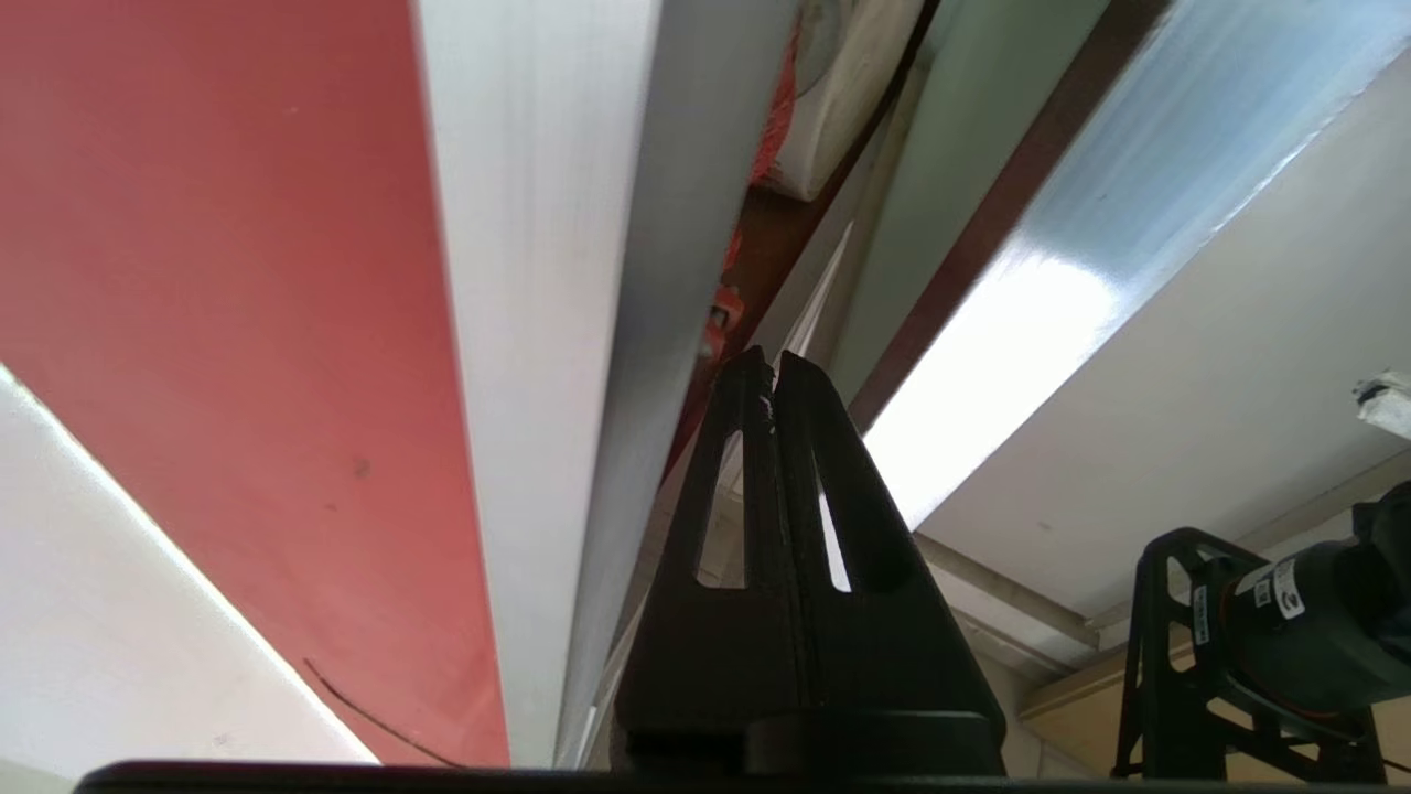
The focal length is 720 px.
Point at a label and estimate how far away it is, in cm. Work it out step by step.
Position in the image: (1285, 588)
Endpoints: (1281, 562), (1292, 617)
Apparent span = √((1292 - 1281)² + (617 - 562)²) = 56 px
True span ≈ 3.3 cm
Depth = focal length × true span / apparent span = 720 × 3.3 / 56 = 42.4 cm
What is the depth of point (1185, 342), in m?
0.817
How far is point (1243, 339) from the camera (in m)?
0.791
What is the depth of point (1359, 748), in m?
0.429
